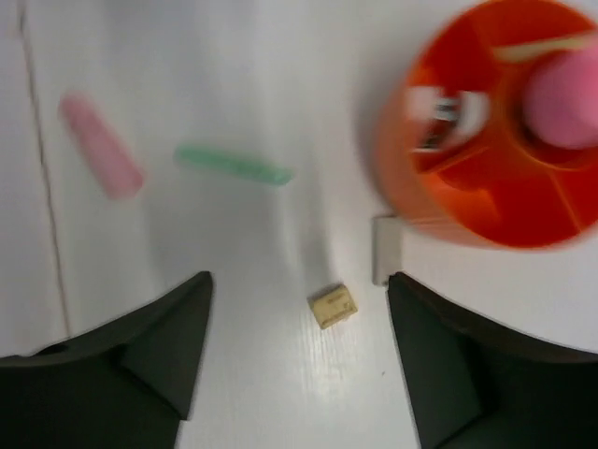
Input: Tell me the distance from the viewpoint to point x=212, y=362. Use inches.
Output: 11.0 inches
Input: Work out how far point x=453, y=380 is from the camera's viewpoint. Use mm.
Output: 86 millimeters
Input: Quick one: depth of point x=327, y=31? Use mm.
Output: 291 millimeters
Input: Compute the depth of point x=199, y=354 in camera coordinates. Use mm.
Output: 132 millimeters
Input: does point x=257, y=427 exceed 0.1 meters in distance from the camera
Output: yes
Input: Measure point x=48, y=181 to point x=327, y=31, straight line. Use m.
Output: 0.243 meters
